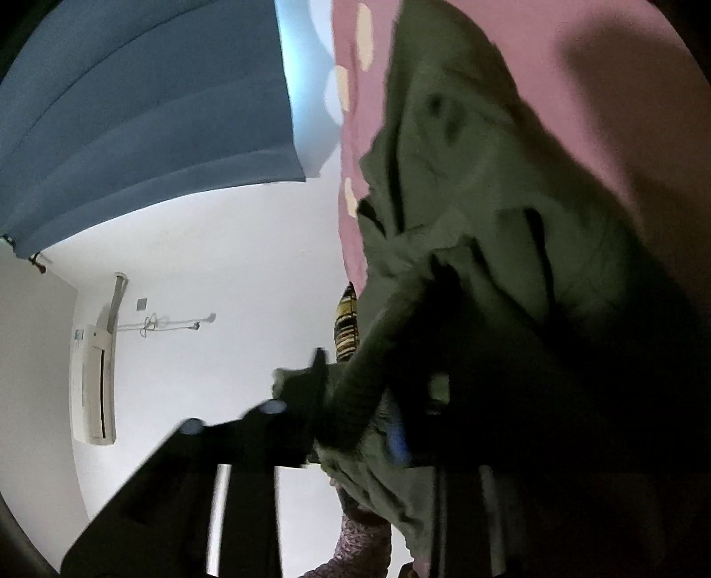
3D dist the point at (156,239) to the point at (143,357):
665 mm
line length the point at (245,179) to the point at (213,172):
126 mm
the point at (214,335) depth from viewpoint:
1281 mm
distance from camera to the point at (245,179):
859 mm
estimated depth of the point at (143,357):
1192 mm
additional distance the point at (156,239) beyond the point at (213,172):
385 mm
the point at (316,499) vs the point at (265,263) closest:
The point at (316,499)
